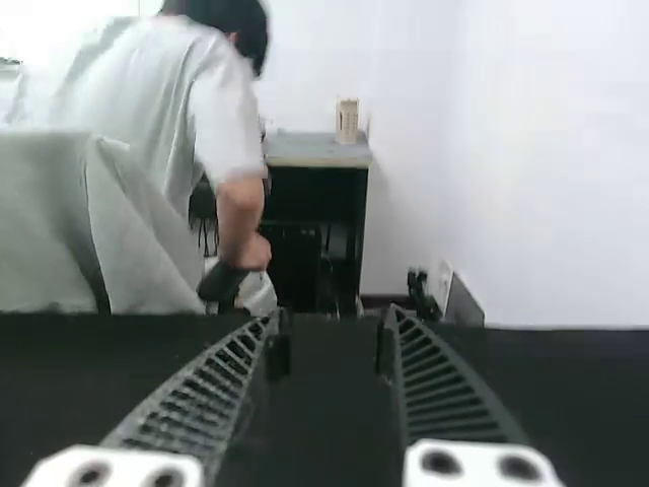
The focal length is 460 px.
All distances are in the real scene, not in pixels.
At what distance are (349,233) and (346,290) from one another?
0.34 m

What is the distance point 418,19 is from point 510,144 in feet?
3.03

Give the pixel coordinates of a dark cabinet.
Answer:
[315,233]

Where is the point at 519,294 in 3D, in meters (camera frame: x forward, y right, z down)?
(1.257, 0.547, 0.158)

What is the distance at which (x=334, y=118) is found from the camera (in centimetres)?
222.8

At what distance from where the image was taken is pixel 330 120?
2.24 metres

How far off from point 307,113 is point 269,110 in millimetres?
196

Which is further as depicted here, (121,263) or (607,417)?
(121,263)

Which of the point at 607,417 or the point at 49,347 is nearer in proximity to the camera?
the point at 607,417

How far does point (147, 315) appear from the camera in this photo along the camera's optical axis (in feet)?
1.90

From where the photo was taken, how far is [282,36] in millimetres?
2125

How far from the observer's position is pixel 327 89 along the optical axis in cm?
219.0

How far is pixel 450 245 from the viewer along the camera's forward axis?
1.91 metres

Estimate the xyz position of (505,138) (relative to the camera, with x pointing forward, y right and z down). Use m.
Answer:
(1.380, 0.558, -0.293)

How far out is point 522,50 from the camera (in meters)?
1.28

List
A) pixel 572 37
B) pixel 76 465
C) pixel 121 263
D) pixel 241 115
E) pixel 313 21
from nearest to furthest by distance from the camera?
pixel 76 465 → pixel 121 263 → pixel 241 115 → pixel 572 37 → pixel 313 21

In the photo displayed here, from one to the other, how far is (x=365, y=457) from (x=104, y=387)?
26.7cm

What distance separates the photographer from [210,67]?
84.3 cm
